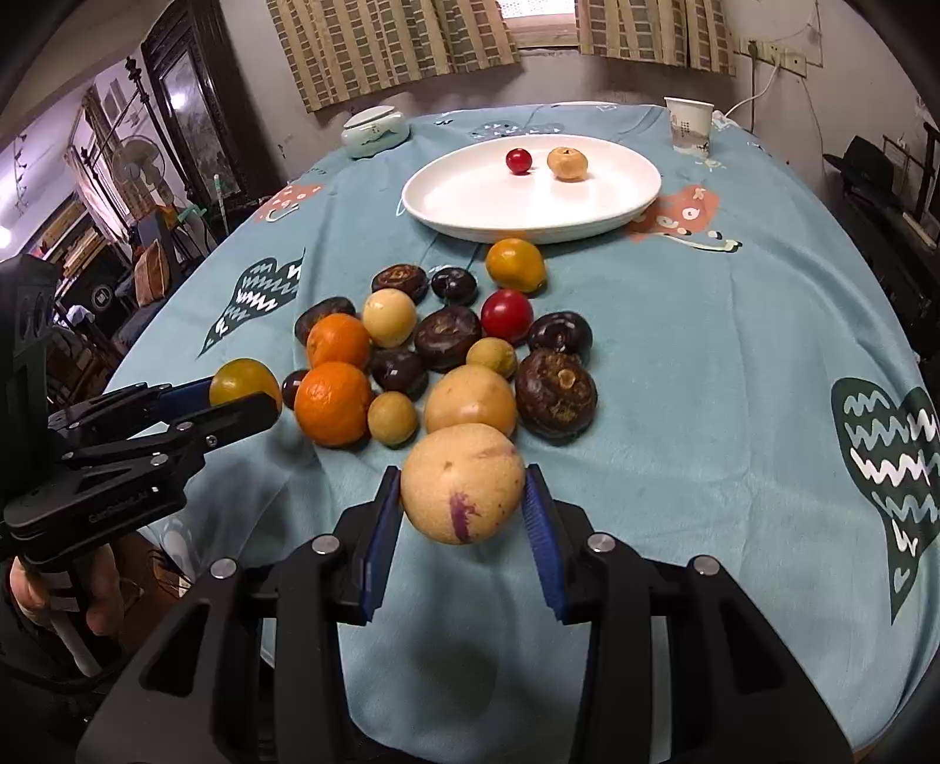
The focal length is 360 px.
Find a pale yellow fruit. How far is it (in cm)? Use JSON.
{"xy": [462, 476], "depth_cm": 9.9}
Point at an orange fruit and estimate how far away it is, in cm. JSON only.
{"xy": [334, 394], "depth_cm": 17.5}
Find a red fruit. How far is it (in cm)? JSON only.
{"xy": [507, 317], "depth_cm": 20.4}
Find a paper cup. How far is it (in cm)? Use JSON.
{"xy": [690, 117], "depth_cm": 30.0}
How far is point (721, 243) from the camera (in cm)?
22.8
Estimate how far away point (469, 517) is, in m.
0.10
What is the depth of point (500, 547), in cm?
14.2
